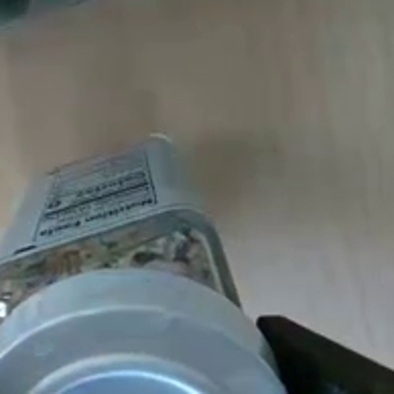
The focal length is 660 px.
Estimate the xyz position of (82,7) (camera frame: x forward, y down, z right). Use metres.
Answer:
(0.178, -0.051, -0.031)

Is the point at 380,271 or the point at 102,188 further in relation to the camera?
the point at 380,271

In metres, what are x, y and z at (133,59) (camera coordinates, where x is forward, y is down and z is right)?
(0.179, -0.037, -0.018)

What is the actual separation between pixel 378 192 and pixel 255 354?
0.354 feet

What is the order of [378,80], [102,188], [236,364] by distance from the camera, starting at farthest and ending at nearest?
[378,80], [102,188], [236,364]

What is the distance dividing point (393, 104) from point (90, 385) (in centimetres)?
12.4

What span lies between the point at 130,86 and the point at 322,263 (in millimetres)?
70

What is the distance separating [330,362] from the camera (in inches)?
3.52

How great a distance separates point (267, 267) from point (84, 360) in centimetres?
11.2

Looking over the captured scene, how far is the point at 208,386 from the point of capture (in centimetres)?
8.0

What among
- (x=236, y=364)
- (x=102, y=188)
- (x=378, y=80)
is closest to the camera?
(x=236, y=364)

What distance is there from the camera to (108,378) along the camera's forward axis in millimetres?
79

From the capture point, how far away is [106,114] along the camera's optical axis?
0.597 feet

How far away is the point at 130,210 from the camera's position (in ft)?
0.388

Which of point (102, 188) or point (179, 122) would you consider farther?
point (179, 122)

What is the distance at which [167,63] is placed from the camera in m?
0.179

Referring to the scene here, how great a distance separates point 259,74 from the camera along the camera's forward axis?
0.178 m

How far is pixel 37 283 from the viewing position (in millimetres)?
100

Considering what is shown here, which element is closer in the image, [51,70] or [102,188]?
[102,188]

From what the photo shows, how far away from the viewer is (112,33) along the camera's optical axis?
0.179m

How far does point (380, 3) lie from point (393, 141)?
3.4 cm

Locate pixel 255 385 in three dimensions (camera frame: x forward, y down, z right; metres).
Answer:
(0.082, 0.023, 0.007)
